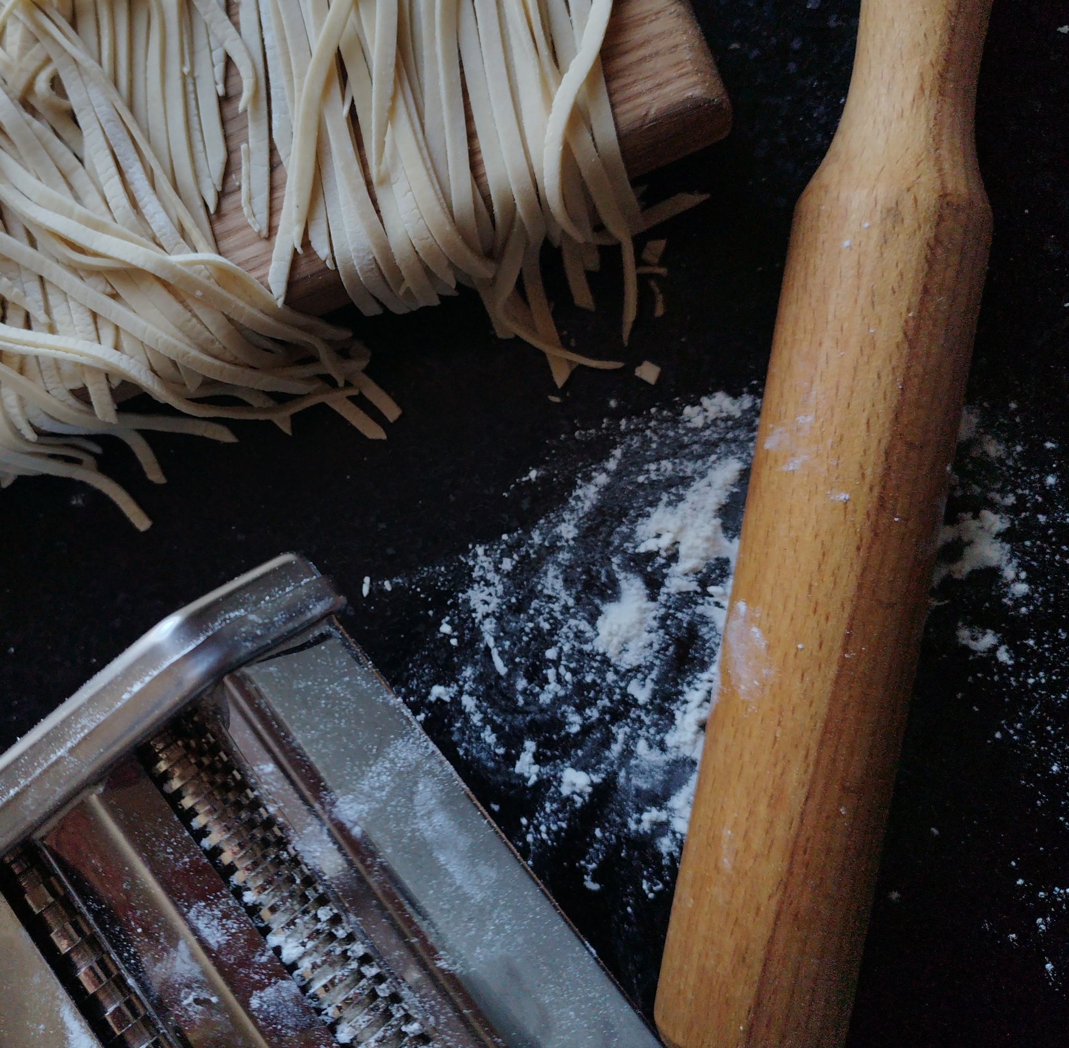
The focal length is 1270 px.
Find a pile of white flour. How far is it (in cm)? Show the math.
Location: (596, 642)
Edges: (524, 856), (678, 406)
Size in pixels = √((678 - 524)² + (856 - 406)²) = 476 px
Real size ≈ 12.5 cm
Distance = focal length × real size / size in pixels = 1270 × 12.5 / 476 = 33.4 cm
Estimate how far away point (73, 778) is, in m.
0.255
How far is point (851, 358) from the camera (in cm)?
26.6
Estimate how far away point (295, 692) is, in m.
0.266
